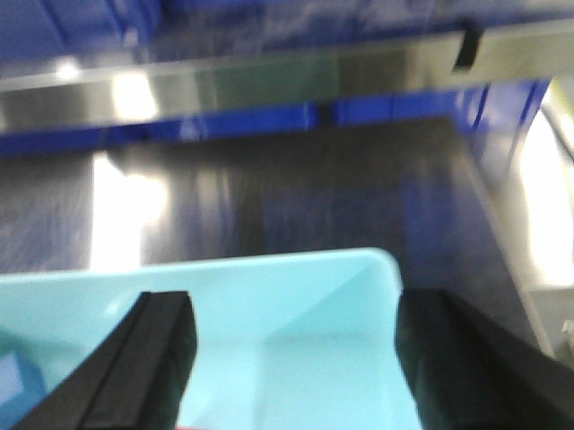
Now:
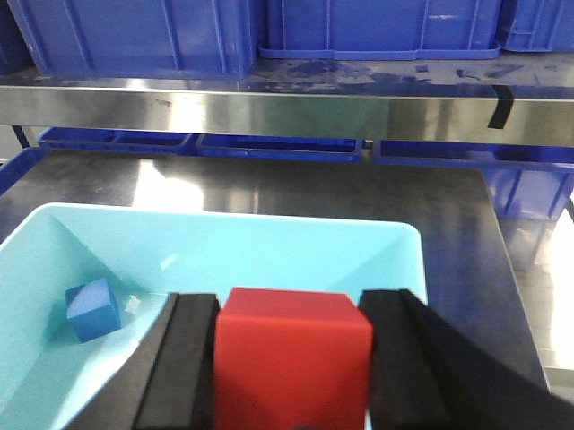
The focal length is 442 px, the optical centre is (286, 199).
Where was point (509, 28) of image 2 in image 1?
out of view
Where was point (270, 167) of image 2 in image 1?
[207, 149]
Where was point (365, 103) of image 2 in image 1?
[305, 59]
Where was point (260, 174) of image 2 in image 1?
[196, 159]
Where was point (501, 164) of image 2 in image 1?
hidden
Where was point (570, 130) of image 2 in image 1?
[552, 56]
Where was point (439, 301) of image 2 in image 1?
hidden
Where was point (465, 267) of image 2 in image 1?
[447, 250]
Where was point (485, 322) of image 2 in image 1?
hidden
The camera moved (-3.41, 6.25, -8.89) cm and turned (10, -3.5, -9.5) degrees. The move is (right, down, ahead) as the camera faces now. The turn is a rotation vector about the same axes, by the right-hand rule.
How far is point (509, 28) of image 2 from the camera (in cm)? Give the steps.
In image 1: out of view, so can't triangulate
Estimated depth ≈ 64.2 cm
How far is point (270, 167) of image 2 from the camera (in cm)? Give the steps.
In image 1: (207, 149)
Lens distortion: small
Corrected for the turn = (207, 149) rotated by (-10, 3.5, 9.5) degrees = (238, 216)
Parallax in y = 216 - 167 = 49 px
Pixels from centre = 216 - 199 = 17 px
Depth = (focal length * move down - pixels from centre * move ahead) / parallax = (442 * 6.25 - 17 * (-8.89)) / 49 = (2762.5 - (-151.13)) / 49 = 2913.63 / 49 = 59.5 cm
